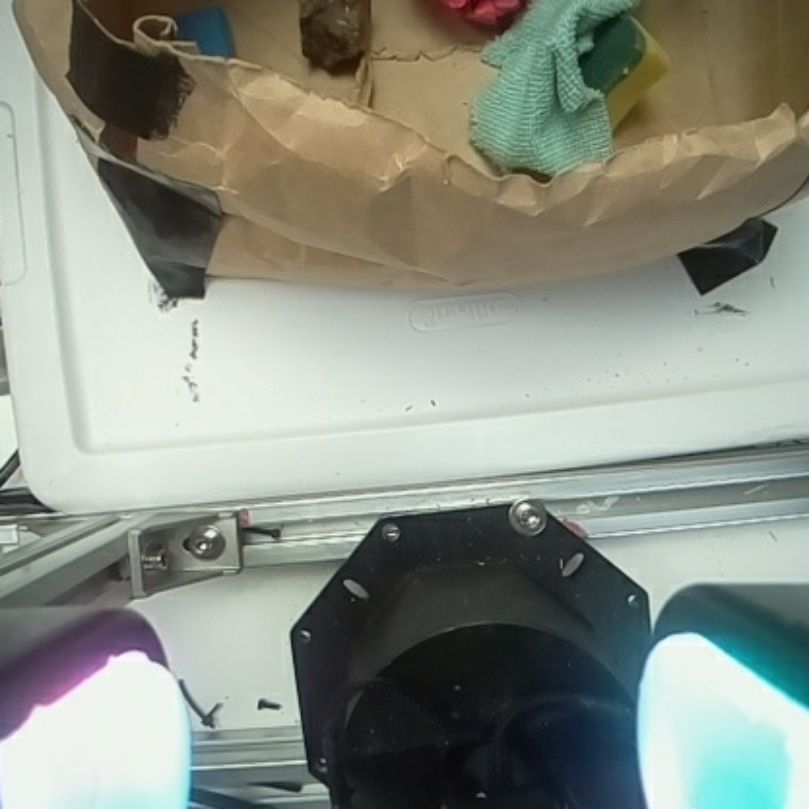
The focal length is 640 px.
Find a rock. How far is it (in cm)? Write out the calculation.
Pixel: (332, 10)
Opposite edges: (299, 20), (369, 20)
Size in pixels = 369 - 299 = 70 px
Actual size ≈ 2.8 cm
Depth = focal length × actual size / size in pixels = 640 × 2.8 / 70 = 25.6 cm
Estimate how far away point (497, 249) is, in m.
0.187
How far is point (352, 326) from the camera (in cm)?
29.6
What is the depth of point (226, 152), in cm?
16.8
